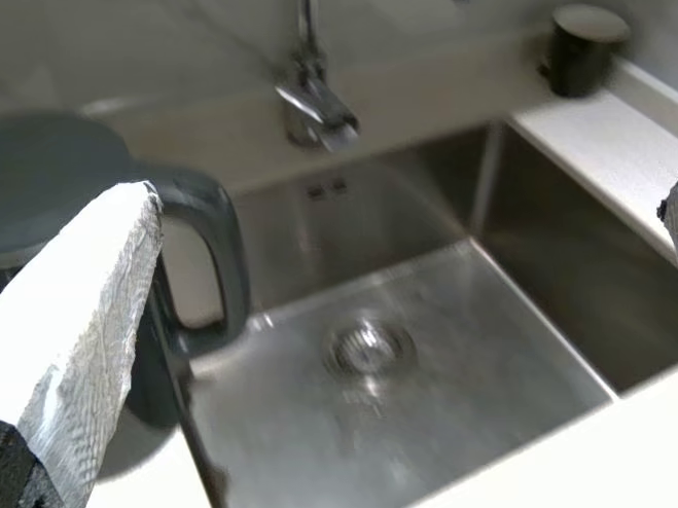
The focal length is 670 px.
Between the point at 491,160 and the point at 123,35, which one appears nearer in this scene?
the point at 123,35

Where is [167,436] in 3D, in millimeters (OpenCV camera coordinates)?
(-126, 134, 500)

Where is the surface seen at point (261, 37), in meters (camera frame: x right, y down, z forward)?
(-0.086, -0.242, 0.744)

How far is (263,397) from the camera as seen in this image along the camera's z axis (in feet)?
2.589

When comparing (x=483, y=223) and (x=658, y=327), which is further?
(x=483, y=223)

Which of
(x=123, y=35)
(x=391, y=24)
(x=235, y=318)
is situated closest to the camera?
(x=235, y=318)

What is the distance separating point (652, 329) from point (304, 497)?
16.33 inches

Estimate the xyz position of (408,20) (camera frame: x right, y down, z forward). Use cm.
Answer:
(8.7, -29.1, 82.4)

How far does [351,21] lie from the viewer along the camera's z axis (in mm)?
785

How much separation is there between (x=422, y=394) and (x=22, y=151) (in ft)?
1.813

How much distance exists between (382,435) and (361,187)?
291mm

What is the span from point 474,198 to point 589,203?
19.9cm

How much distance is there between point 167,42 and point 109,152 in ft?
1.156

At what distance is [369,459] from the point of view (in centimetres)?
74.5

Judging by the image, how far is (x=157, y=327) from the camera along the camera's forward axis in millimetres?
435

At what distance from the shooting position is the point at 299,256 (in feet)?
2.741

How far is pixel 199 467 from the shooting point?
49.9 centimetres

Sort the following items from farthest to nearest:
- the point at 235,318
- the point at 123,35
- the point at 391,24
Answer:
the point at 391,24, the point at 123,35, the point at 235,318

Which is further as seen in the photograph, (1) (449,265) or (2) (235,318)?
(1) (449,265)

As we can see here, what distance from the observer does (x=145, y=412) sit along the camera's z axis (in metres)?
0.468

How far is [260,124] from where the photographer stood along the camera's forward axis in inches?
30.71

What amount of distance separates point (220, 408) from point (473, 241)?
43.1cm

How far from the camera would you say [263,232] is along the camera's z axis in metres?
0.778
